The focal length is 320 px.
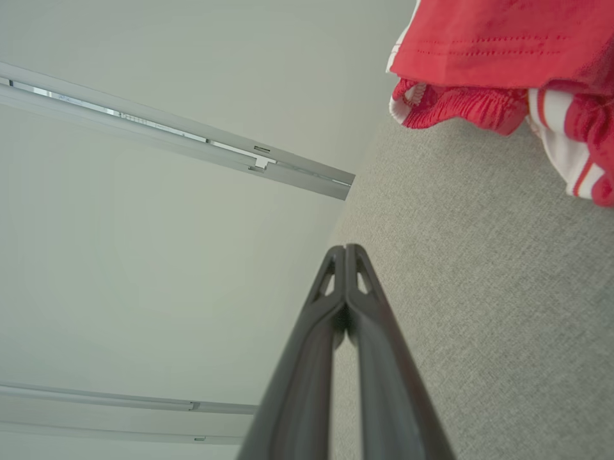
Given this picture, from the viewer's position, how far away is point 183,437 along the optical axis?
4.031 ft

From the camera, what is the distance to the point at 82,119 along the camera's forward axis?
2.185ft

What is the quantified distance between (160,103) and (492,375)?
730mm

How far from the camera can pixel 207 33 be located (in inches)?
23.64

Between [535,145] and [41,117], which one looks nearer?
[535,145]

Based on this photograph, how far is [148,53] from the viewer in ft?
2.022

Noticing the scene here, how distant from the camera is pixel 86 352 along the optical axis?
1.031m

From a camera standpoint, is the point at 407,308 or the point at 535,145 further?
the point at 407,308

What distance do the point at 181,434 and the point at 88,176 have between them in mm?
1033

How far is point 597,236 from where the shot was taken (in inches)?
4.76

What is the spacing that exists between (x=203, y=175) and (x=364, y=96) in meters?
0.404

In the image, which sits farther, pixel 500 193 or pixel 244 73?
pixel 244 73

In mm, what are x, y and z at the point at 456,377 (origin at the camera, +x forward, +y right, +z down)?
(173, 85, 85)

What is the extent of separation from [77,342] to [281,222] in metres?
0.752

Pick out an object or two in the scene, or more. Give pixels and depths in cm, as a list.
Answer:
- elastic waistband (463, 108): 14.6 cm
- garment (533, 45): 11.1 cm

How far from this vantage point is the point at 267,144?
0.723 meters

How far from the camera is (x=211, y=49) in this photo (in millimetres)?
616

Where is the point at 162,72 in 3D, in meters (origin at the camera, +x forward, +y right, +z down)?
(0.636, -0.282, -0.310)
